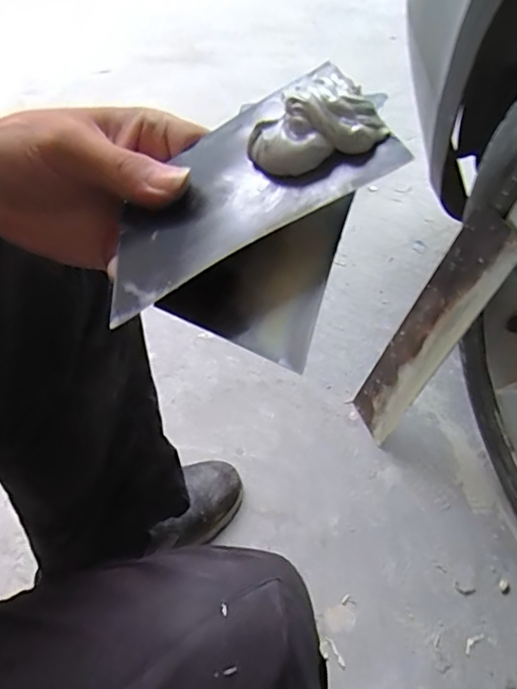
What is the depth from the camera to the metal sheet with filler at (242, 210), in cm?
21.2
